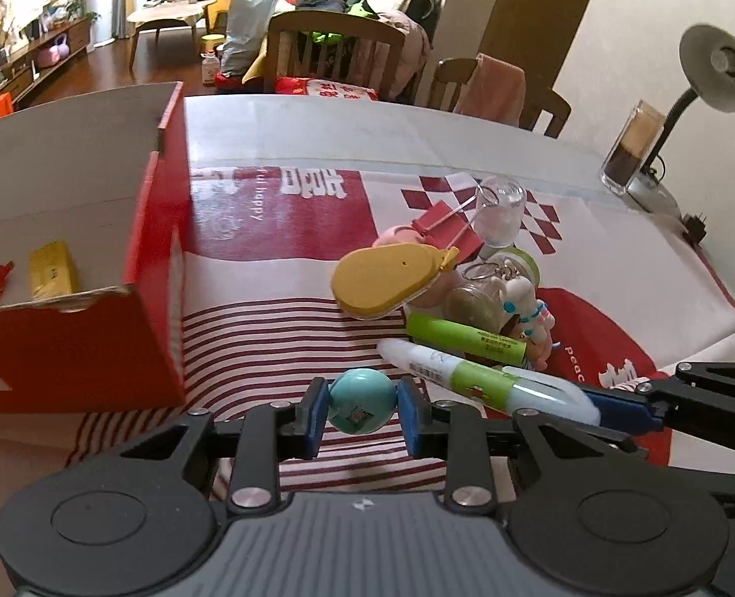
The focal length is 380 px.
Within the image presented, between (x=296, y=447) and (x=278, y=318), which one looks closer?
(x=296, y=447)

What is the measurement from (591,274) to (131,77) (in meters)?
3.241

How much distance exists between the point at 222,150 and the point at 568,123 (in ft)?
3.577

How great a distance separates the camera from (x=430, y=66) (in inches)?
71.49

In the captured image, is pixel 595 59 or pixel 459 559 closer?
pixel 459 559

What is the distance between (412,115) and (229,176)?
1.010 ft

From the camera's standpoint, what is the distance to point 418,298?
257 mm

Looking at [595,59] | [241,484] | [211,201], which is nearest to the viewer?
[241,484]

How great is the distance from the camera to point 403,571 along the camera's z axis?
0.134ft

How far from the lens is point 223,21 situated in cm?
318.1

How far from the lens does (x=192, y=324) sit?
0.226 metres

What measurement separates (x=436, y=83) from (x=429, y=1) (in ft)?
4.001

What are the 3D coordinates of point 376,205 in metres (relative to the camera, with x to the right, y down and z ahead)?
(0.008, -0.086, 0.343)

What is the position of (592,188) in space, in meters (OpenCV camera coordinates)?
(0.369, -0.179, 0.519)

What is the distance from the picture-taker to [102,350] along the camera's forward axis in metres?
0.127

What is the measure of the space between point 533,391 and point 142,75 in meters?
3.284

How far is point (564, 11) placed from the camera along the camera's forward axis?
1.575 metres

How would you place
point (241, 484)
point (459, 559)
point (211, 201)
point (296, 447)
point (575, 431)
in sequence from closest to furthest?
point (459, 559)
point (241, 484)
point (575, 431)
point (296, 447)
point (211, 201)

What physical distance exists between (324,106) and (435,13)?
1.725 m

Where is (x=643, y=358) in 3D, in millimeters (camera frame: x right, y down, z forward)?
(270, 59, 292)

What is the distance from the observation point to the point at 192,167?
1.088ft

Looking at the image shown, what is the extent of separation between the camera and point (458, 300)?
246 mm

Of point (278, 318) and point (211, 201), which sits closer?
point (278, 318)
